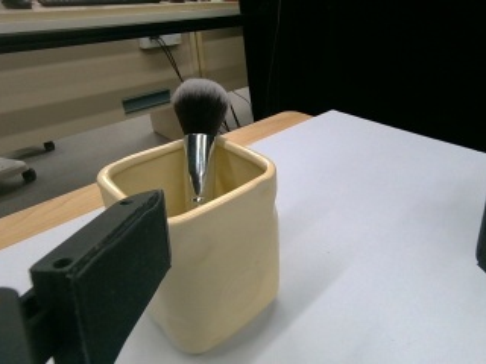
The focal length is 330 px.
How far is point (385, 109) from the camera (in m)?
1.237
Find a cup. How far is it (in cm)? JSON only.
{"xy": [201, 243], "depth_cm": 15.8}
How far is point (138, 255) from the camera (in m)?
0.076
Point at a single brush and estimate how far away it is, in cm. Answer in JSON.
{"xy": [199, 129], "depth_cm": 20.7}
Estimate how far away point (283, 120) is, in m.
0.595
